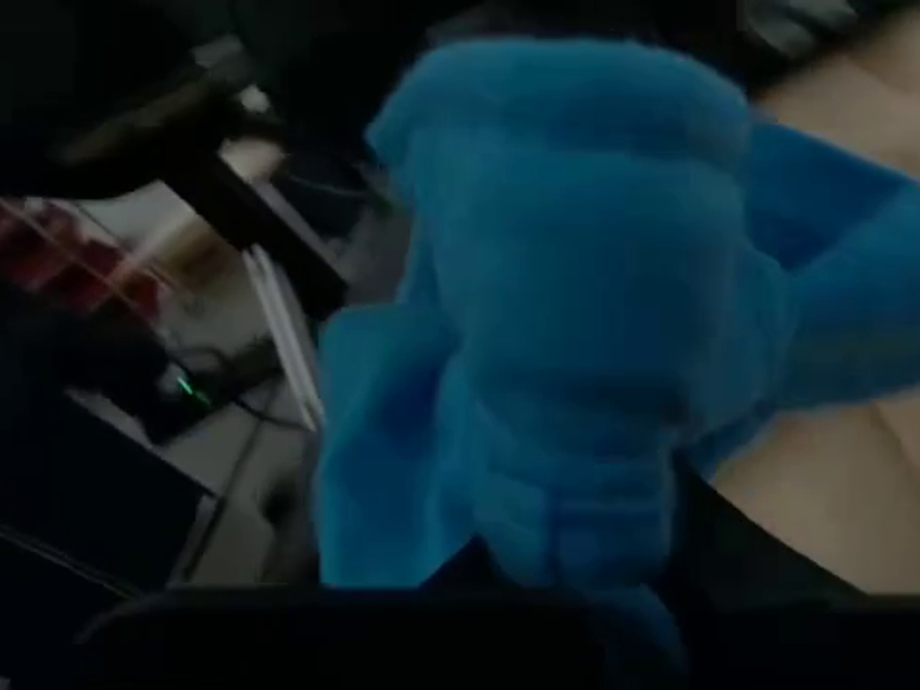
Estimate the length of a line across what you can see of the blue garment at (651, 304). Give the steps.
Actual span ≈ 5.3 cm
Opposite edges: (637, 591), (665, 53)
Apparent span = √((665 - 637)² + (591 - 53)²) = 539 px
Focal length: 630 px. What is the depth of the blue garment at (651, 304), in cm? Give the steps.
Depth = focal length · actual span / apparent span = 630 · 5.3 / 539 = 6.2 cm
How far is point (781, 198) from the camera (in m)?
0.107
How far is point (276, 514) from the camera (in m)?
0.418
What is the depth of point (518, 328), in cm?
6.1
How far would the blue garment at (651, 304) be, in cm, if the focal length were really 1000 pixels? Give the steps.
Depth = focal length · actual span / apparent span = 1000 · 5.3 / 539 = 9.8 cm
